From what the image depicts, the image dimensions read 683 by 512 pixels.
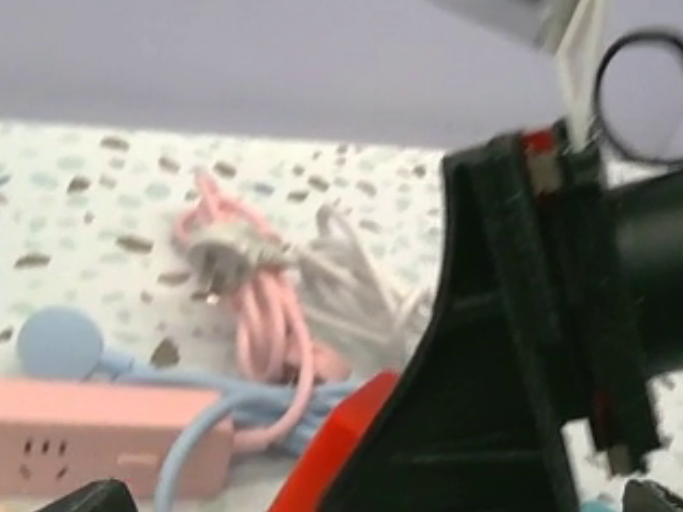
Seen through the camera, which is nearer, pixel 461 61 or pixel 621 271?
pixel 621 271

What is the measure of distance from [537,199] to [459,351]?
1.69 inches

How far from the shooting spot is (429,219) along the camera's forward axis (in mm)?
659

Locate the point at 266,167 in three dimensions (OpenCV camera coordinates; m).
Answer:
(-0.055, -0.065, 0.657)

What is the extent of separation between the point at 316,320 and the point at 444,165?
283 mm

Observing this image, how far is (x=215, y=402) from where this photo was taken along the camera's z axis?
355 mm

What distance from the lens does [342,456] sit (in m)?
0.246

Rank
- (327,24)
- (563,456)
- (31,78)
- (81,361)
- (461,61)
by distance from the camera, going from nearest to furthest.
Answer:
(563,456)
(81,361)
(31,78)
(327,24)
(461,61)

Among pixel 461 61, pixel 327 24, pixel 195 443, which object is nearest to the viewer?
pixel 195 443

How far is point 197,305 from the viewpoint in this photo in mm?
490

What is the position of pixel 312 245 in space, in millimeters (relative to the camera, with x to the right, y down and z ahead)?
(-16, -5, 494)

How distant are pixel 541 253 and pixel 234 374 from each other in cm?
28.1

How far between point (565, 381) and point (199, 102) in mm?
534

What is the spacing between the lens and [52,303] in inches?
18.11

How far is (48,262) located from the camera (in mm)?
488

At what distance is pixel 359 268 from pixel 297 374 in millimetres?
80

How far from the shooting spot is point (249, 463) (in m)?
0.395

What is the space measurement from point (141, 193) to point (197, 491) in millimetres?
263

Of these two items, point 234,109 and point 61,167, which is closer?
point 61,167

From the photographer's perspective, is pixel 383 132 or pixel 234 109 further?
pixel 383 132

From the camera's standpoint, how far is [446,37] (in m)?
0.754

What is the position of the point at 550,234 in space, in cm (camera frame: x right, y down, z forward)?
(5.2, -0.5, 20.7)

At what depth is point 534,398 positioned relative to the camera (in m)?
0.197
